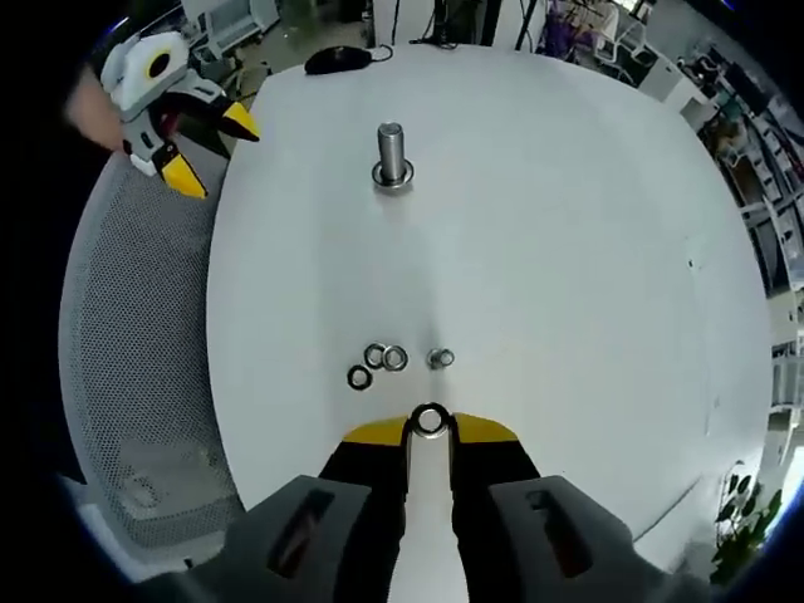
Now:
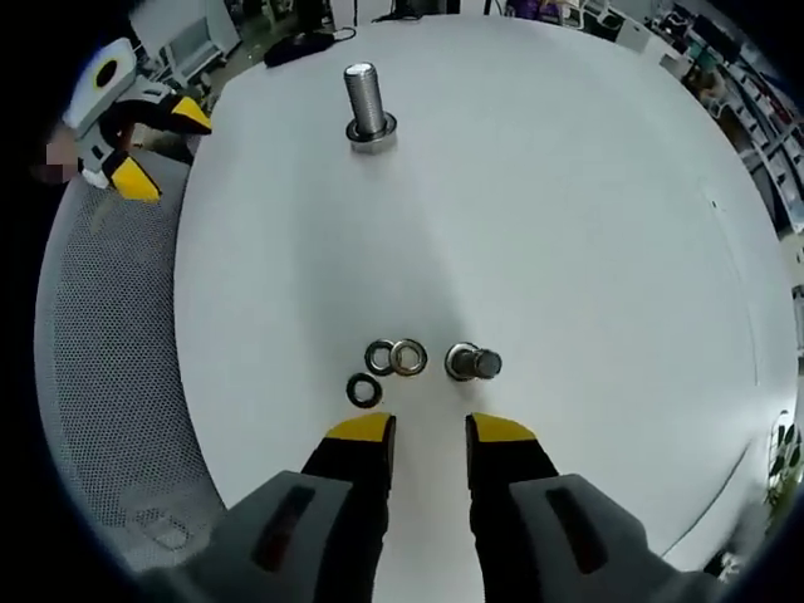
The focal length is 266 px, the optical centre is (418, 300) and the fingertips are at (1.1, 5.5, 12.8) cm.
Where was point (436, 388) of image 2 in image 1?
[412, 382]
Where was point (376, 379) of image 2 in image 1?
[370, 371]
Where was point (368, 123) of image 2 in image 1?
[391, 171]
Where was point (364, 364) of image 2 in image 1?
[363, 359]
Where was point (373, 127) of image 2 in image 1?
[394, 175]
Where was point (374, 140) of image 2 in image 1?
[394, 185]
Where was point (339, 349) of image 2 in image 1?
[345, 346]
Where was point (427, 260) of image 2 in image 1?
[419, 289]
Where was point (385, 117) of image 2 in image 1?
[405, 166]
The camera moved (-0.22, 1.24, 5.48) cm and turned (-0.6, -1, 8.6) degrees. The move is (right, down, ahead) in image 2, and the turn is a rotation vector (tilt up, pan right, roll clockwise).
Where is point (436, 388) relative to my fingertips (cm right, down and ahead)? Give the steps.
Same point in image 1: (412, 382)
Lens distortion: small
Without the rotation = (412, 382) rotated by (0.6, 1, -8.6) degrees = (429, 379)
Shift in y = 379 - 388 = -9 px, too small to triangulate
Depth by eye ≈ 13.4 cm
Right of the camera ≈ 0.9 cm
Down from the camera ≈ 4.6 cm
Offset = (right, down, depth) - fingertips = (0.9, 4.6, 13.4) - (1.1, 5.5, 12.8) = (-0.2, -0.9, 0.6) cm
Between the fingers? maybe
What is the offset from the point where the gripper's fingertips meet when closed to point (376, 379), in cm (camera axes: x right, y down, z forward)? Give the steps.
Same point in image 1: (370, 371)
Lens distortion: too large to triangulate
Depth by eye ≈ 13.6 cm
Right of the camera ≈ -2.2 cm
Down from the camera ≈ 4.2 cm
Offset = (right, down, depth) - fingertips = (-2.2, 4.2, 13.6) - (1.1, 5.5, 12.8) = (-3.3, -1.3, 0.8) cm
Between the fingers? maybe
